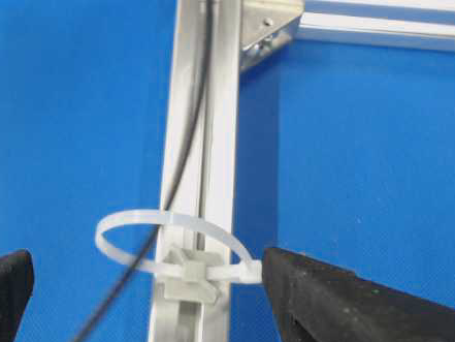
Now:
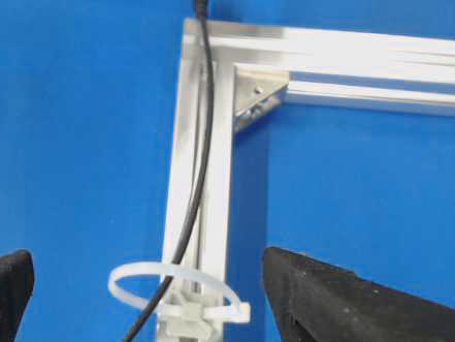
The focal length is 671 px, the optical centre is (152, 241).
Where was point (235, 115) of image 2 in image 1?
[242, 50]
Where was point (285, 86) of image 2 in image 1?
[297, 18]
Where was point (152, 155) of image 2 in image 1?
[147, 99]
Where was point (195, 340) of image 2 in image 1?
[198, 304]
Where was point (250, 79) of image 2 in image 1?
[258, 9]
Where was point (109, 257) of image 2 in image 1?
[99, 213]
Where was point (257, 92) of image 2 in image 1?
[266, 24]
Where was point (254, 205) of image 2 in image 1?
[263, 153]
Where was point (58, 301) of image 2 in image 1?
[40, 262]
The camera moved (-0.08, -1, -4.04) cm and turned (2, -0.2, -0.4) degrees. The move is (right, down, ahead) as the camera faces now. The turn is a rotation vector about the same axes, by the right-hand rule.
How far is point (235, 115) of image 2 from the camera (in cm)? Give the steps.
In image 1: (242, 50)
Lens distortion: small
Without the rotation = (242, 50) rotated by (-2, 0.2, 0.4) degrees = (245, 76)
Disparity in y = 76 - 115 = -39 px
Pixels from centre = 76 - 241 = -165 px
Depth = (focal length × move down - pixels from centre × move ahead) / disparity = (671 × (-1) - (-165) × (-4.04)) / (-39) = (-671 - 666.6) / (-39) = -1337.6 / (-39) = 34.3 cm
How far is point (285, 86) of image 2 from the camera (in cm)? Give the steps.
In image 1: (297, 18)
Lens distortion: small
Without the rotation = (297, 18) rotated by (-2, 0.2, 0.4) degrees = (299, 45)
Disparity in y = 45 - 86 = -41 px
Pixels from centre = 45 - 241 = -196 px
Depth = (focal length × move down - pixels from centre × move ahead) / disparity = (671 × (-1) - (-196) × (-4.04)) / (-41) = (-671 - 791.84) / (-41) = -1462.84 / (-41) = 35.7 cm
